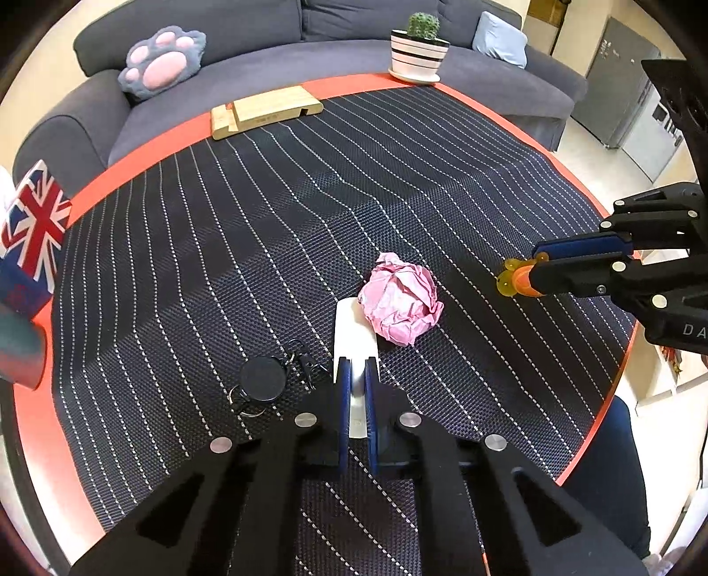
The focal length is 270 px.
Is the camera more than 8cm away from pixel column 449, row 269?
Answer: Yes
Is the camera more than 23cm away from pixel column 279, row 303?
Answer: No
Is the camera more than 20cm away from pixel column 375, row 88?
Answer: Yes
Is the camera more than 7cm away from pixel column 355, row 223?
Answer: Yes
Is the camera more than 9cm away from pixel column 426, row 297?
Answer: Yes
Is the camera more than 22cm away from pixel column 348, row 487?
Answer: No
